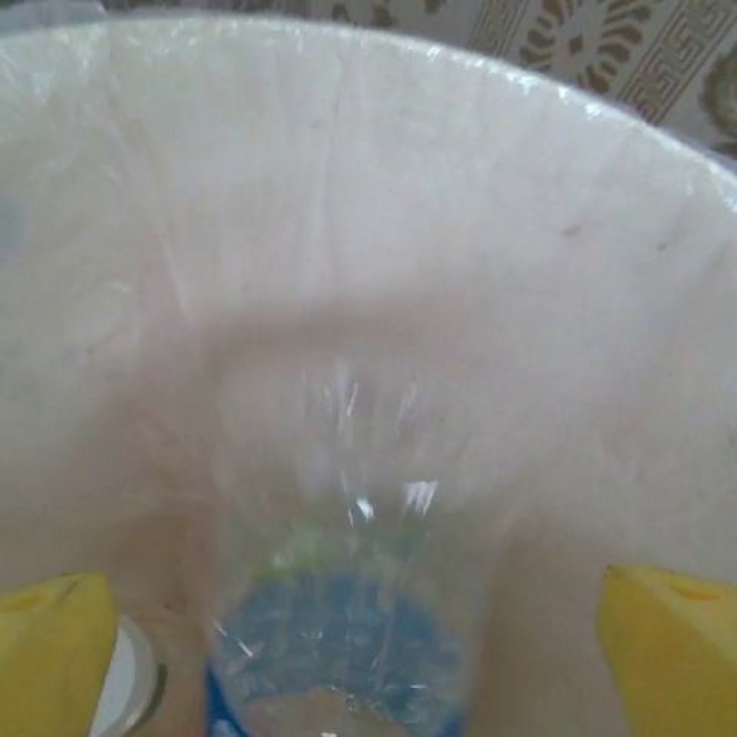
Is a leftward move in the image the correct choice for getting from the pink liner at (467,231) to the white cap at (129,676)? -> yes
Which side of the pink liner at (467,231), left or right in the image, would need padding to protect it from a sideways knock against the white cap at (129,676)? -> left
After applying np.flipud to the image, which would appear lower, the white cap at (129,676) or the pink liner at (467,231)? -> the pink liner
